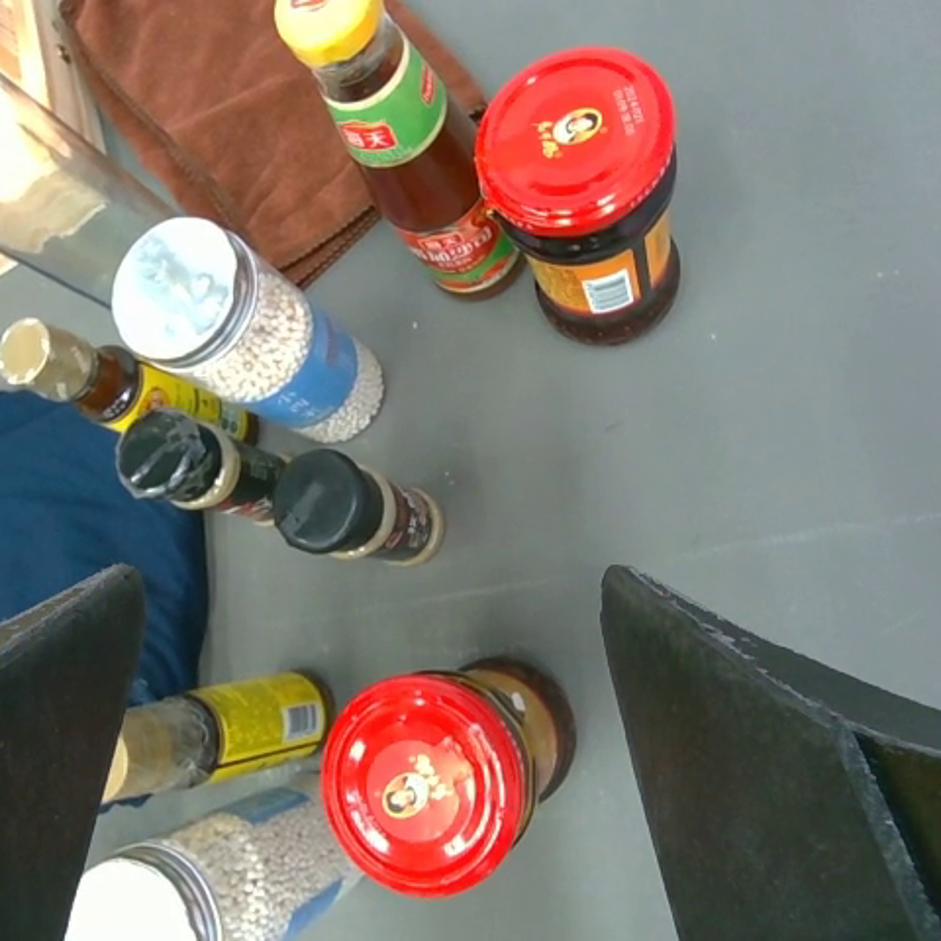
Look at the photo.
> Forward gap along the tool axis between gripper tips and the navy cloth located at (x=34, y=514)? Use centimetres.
About 18.9 centimetres.
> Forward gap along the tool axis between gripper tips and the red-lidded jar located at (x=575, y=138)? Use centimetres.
About 16.8 centimetres.
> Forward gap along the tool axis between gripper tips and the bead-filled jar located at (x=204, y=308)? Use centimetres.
About 14.7 centimetres.
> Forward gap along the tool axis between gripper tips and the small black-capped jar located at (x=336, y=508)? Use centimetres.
About 10.0 centimetres.
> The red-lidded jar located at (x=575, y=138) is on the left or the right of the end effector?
Right.
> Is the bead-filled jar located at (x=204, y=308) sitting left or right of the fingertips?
Left.
